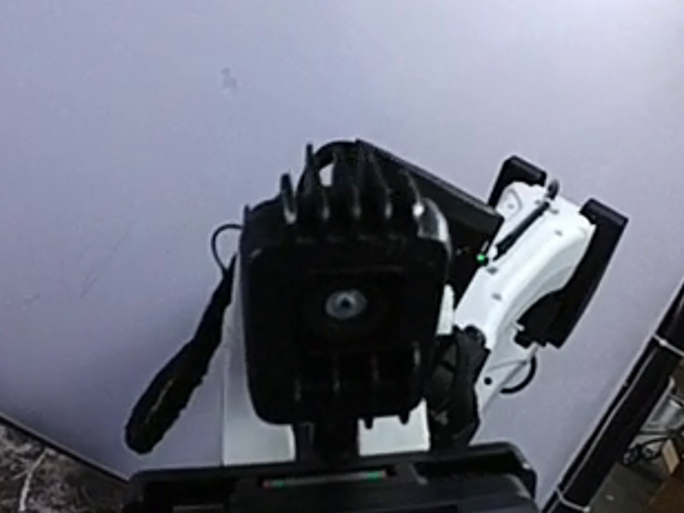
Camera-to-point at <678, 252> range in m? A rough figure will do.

Around 0.73 m.

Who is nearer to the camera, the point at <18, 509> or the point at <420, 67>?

That would be the point at <18, 509>.

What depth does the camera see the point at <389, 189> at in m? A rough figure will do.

I'd estimate 0.13 m.

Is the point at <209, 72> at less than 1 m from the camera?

Yes.

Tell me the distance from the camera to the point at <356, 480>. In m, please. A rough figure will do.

I'd estimate 0.18 m.

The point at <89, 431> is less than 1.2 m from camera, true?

Yes.

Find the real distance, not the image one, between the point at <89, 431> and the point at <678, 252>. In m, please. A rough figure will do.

I'd say 0.65 m.

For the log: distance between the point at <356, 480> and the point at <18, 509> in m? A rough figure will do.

About 0.53 m, straight-line.

